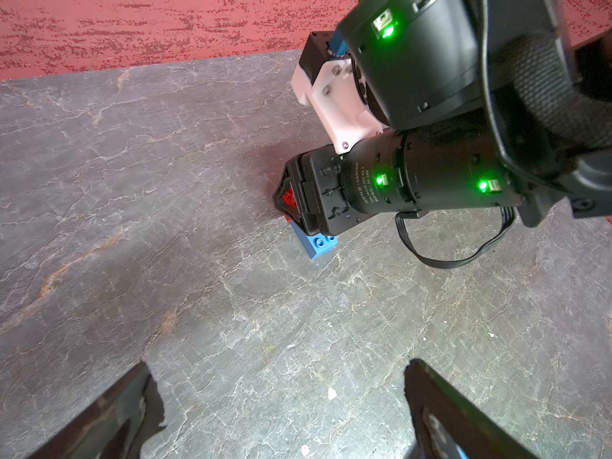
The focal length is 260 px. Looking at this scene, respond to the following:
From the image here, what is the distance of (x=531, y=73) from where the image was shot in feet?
0.35

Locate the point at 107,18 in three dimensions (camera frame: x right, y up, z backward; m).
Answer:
(-0.256, 0.255, -0.303)

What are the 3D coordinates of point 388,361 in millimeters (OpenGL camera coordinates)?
(84, -130, -284)

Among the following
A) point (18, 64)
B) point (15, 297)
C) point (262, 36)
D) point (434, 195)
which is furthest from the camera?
point (262, 36)

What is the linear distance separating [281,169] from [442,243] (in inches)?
9.55

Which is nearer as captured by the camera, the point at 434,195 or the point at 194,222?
the point at 434,195

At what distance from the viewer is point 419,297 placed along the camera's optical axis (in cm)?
33.1

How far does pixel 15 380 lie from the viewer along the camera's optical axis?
0.18 meters

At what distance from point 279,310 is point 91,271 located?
0.19 m

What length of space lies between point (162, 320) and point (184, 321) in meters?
0.02

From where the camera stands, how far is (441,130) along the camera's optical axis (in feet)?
0.49

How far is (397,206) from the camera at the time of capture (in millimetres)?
184

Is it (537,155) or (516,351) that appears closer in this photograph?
(537,155)

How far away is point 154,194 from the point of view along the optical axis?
10.99 inches

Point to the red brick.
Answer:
(286,196)

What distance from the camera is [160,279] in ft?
0.80

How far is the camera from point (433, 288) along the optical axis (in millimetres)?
342

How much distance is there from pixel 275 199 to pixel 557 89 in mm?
220

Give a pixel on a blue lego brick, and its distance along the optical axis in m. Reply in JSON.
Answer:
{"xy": [317, 244], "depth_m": 0.288}
